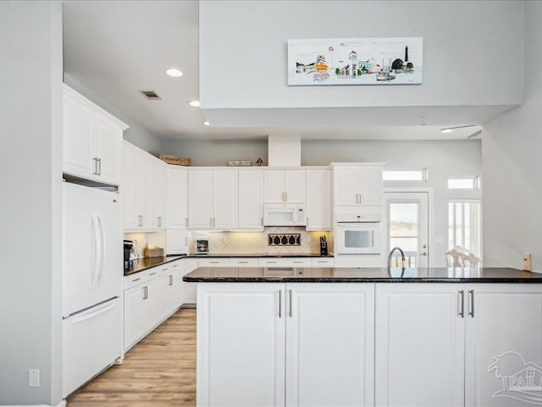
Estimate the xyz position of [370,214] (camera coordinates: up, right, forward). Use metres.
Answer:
(-0.18, 1.52, 5.89)

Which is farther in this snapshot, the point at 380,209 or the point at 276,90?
the point at 380,209

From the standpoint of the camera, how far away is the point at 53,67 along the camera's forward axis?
2.64 meters

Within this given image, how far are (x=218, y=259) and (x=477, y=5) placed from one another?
4.61m

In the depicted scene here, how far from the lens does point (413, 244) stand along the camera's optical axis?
6736 millimetres

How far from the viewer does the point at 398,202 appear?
22.3ft

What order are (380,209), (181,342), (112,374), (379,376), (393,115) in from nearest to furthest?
(379,376) → (393,115) → (112,374) → (181,342) → (380,209)

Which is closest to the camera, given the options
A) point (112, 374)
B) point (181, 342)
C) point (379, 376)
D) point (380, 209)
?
point (379, 376)

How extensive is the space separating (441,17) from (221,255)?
452 cm

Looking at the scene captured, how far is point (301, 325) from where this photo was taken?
7.97ft

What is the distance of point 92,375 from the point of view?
3.21 meters

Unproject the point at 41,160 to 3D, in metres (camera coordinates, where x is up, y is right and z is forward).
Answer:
(0.29, -1.54, 2.60)

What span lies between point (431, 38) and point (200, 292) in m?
2.26

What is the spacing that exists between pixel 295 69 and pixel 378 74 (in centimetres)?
56

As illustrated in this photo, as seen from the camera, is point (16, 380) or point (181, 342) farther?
point (181, 342)

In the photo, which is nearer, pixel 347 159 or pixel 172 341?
pixel 172 341

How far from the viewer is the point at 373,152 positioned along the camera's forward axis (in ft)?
22.2

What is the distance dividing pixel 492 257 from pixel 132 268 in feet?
11.8

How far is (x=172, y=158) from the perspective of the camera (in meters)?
6.17

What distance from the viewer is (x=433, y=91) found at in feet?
8.42

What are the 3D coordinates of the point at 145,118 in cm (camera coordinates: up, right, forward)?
(121, -180, 551)

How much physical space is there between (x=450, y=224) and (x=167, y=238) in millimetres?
4816

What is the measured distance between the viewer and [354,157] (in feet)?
22.1
